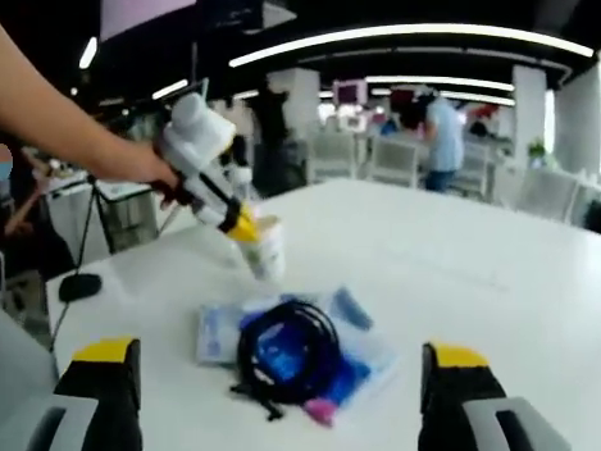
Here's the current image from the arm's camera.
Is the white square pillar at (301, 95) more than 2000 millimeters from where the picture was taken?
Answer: Yep
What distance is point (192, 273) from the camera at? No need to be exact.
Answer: About 47 centimeters
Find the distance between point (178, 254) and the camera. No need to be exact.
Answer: About 54 centimeters
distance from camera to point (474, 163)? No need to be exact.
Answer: About 247 centimeters
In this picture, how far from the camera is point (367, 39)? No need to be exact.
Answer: About 413 centimeters
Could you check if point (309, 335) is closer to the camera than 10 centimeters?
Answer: Nope
